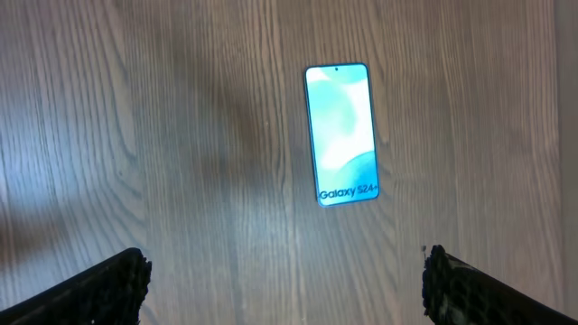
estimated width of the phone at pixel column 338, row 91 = 7.5cm
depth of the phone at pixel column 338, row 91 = 33.1cm
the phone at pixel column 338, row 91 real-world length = 15.6cm
